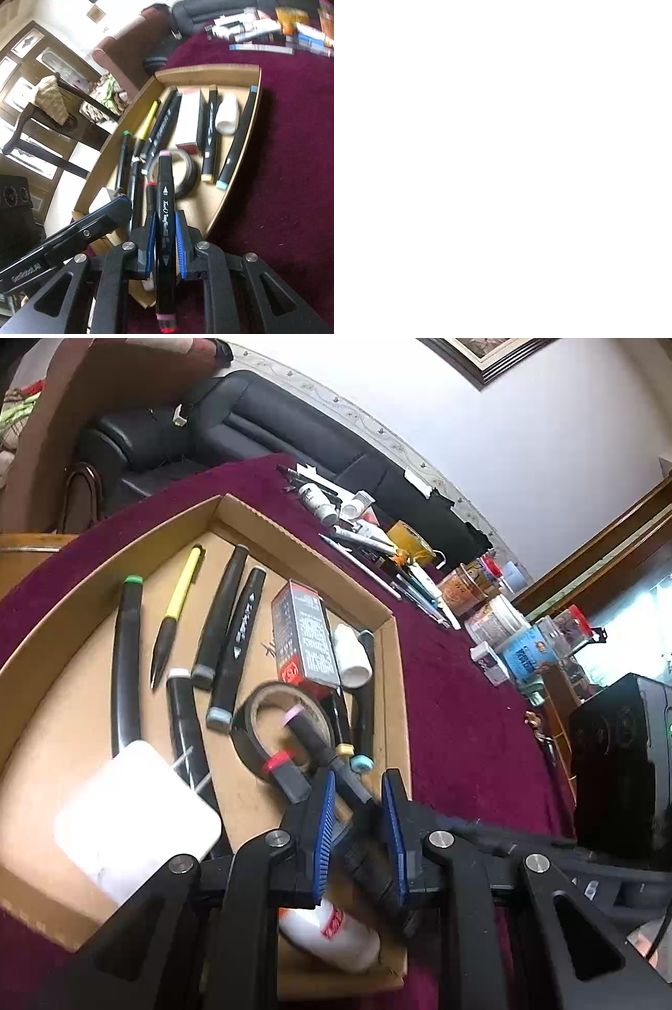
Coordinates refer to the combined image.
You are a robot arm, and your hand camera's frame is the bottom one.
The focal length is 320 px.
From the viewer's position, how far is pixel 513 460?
4.138 ft

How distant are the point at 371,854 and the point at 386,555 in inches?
18.66

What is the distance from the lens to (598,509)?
1308 millimetres

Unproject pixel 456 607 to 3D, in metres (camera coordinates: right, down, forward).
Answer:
(0.234, -0.133, 0.581)

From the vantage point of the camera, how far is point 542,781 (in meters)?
0.463

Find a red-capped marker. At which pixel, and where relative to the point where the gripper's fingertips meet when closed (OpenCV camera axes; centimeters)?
(286,775), offset (-3.0, 0.2, 0.7)

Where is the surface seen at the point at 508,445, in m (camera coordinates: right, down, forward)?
(0.909, -1.281, 1.205)

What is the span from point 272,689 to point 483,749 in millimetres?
306

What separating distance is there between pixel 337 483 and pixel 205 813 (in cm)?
148.6

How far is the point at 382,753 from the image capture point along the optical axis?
0.209 metres

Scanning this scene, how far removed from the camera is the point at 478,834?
0.325 ft

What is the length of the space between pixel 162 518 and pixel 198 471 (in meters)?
1.155

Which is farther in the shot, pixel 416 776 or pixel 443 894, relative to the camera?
pixel 416 776

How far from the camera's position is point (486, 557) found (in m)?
0.530

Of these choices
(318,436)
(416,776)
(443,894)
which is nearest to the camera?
(443,894)

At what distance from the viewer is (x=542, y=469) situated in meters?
1.254

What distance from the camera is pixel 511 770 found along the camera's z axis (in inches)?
15.46

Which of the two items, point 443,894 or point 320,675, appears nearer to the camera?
point 443,894
